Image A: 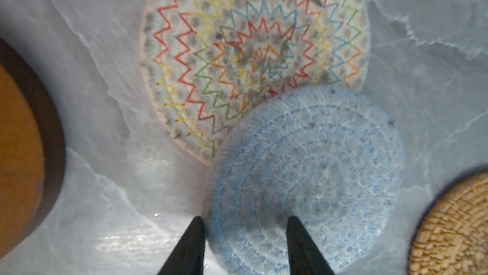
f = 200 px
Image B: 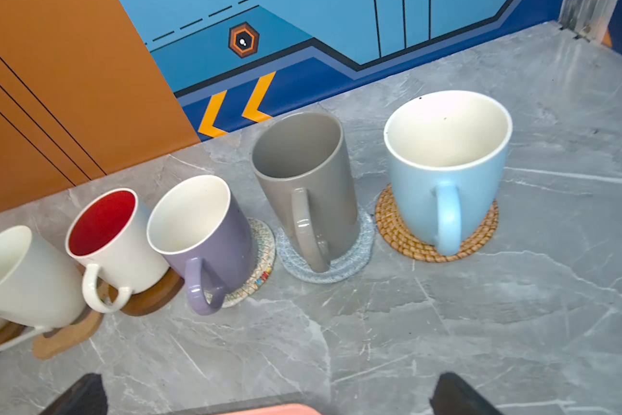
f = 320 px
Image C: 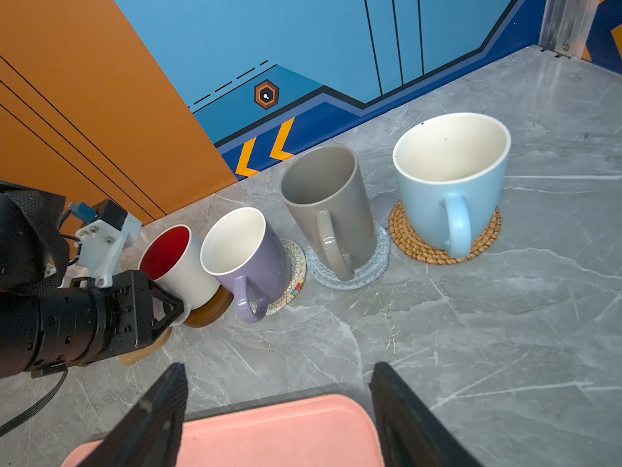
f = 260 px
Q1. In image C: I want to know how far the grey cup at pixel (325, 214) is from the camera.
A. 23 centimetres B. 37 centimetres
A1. A

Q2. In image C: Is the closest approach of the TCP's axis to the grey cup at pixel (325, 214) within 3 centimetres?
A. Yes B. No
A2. B

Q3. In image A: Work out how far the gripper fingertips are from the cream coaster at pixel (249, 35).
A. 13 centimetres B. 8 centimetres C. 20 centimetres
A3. B

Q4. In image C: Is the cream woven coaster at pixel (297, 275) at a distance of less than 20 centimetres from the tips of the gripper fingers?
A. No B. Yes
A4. A

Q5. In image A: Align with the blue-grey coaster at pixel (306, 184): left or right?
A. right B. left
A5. A

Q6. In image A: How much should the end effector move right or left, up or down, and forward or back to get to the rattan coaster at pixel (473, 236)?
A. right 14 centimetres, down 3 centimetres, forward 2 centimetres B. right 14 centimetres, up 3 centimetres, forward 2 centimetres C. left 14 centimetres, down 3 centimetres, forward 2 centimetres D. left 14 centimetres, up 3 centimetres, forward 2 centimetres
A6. A

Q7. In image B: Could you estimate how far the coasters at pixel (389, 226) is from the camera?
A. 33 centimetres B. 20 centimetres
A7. A

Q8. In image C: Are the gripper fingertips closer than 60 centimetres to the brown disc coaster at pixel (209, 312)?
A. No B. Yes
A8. B

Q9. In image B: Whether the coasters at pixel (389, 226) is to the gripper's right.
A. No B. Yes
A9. B

